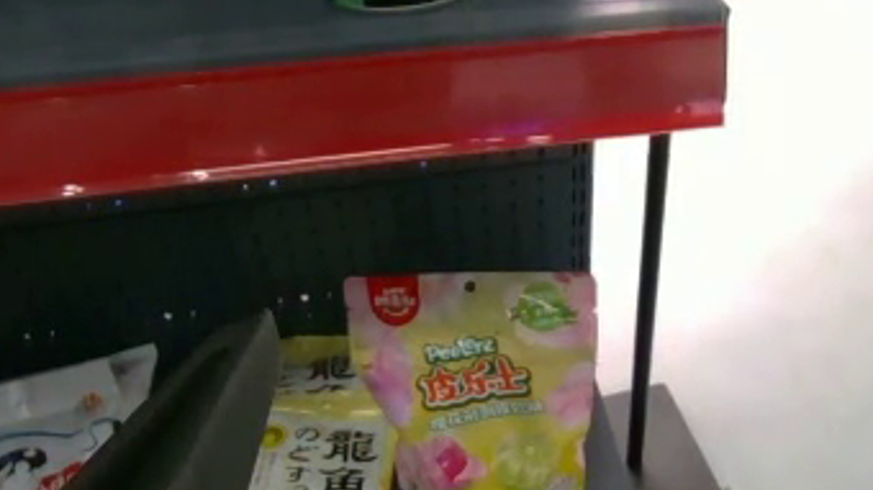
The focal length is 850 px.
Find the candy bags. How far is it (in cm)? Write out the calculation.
Position in the image: (473, 396)
Edge pixels: (376, 400), (594, 400)
Size in pixels = 594 - 376 = 218 px
Real size ≈ 15.5 cm
Depth = focal length * real size / size in pixels = 850 * 15.5 / 218 = 60.4 cm
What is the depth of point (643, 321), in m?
1.11
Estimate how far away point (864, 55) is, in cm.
230.6
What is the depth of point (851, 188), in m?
1.90
